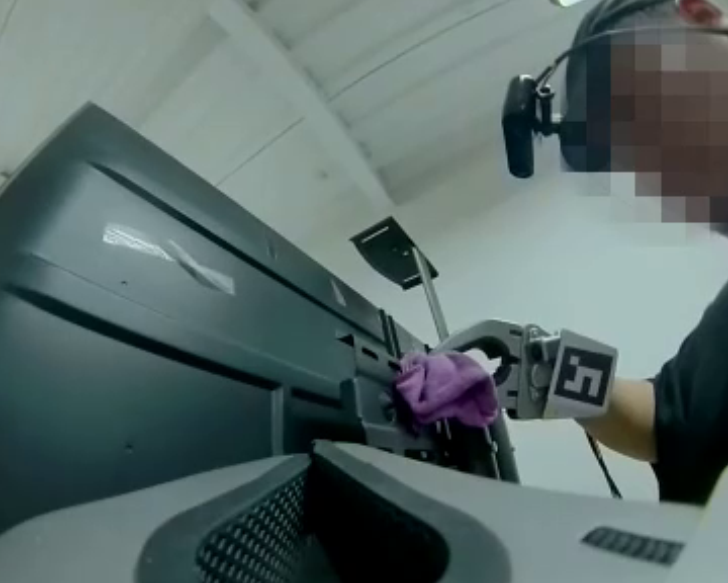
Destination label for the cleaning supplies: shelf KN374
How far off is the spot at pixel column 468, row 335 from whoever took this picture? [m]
0.352 metres.
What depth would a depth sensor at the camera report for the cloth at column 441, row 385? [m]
0.299 metres.
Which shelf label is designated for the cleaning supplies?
Shelf KN374
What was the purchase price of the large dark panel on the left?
The photo cannot show that.
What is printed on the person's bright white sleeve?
The person's sleeve is dark, not bright white.
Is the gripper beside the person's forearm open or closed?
Closed on a cloth
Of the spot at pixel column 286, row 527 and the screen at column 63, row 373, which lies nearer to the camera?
The spot at pixel column 286, row 527.
